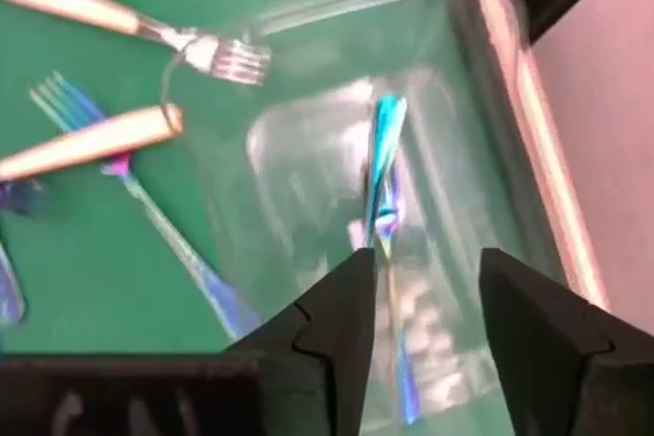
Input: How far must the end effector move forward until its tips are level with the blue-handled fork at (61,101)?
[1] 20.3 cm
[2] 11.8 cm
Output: [1]
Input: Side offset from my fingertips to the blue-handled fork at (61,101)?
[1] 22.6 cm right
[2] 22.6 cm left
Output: [2]
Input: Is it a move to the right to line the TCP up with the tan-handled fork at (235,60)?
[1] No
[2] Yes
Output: [1]
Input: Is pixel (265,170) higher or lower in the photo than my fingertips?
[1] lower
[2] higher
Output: [2]
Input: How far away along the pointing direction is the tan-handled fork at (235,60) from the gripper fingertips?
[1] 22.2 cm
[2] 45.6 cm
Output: [1]
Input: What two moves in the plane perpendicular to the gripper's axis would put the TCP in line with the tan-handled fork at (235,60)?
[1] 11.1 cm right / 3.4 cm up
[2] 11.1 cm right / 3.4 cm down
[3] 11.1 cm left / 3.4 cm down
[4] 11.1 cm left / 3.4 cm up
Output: [4]
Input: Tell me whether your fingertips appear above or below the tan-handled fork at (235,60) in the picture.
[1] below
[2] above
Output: [1]
